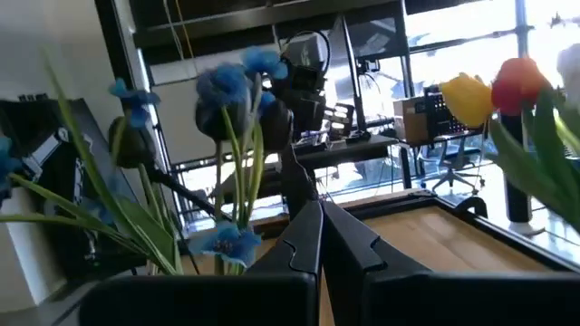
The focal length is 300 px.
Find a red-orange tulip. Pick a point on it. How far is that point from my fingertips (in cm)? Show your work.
Where the fingertips would meet: at (324, 213), depth: about 10.9 cm
Red-orange tulip: at (520, 81), depth: about 20.4 cm
Ahead = object depth - fingertip depth = 20.4 - 10.9 = 9.5 cm
Right of the fingertips: about 14.7 cm
Down from the fingertips: about -7.6 cm
Total distance = sqrt(ahead^2 + right^2 + down^2) = sqrt(9.5^2 + 14.7^2 + (-7.6)^2) = 19.1 cm
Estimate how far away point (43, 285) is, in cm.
278.8
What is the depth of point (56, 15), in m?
3.02
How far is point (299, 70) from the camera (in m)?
0.52
